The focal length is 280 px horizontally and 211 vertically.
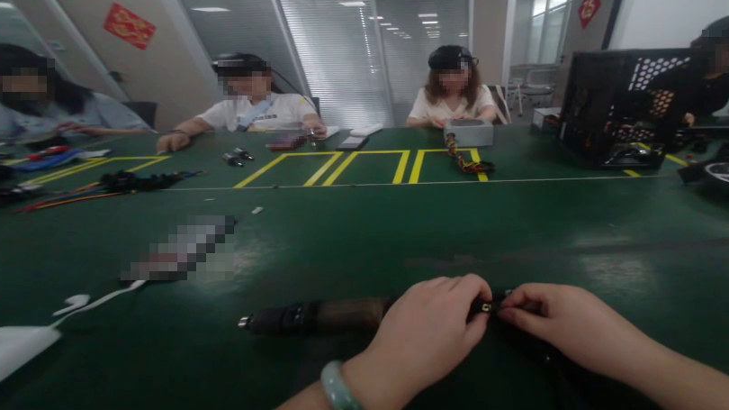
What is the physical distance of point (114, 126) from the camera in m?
1.777

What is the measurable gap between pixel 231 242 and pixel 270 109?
42.87 inches

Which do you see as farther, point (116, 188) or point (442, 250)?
point (116, 188)

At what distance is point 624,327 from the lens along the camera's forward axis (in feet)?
0.706

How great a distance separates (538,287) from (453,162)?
1.749ft

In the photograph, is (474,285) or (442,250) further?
(442,250)

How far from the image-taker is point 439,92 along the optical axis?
117.0 cm

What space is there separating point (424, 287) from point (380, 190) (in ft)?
1.259

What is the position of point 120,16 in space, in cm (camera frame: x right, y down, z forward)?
(-209.2, -221.4, 276.6)

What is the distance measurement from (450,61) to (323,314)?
1237 millimetres

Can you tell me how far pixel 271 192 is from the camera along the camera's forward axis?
74.5cm

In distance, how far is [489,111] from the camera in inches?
43.41

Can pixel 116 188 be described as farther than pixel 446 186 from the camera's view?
Yes

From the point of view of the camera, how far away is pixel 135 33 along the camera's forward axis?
9.911ft

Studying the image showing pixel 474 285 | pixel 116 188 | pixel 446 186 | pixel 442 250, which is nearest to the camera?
pixel 474 285

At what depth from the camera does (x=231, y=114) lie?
1.429 meters

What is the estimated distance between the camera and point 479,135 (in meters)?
0.800

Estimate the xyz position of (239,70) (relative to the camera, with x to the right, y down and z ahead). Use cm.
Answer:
(-50.6, -74.4, 122.5)

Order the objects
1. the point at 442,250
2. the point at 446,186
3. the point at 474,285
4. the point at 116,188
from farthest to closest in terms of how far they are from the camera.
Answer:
1. the point at 116,188
2. the point at 446,186
3. the point at 442,250
4. the point at 474,285

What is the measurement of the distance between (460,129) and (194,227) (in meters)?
0.711

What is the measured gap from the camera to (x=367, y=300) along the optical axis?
34.1cm

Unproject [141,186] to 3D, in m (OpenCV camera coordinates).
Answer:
(-0.526, -0.074, 0.854)

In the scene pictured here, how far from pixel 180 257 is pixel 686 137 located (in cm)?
126.5
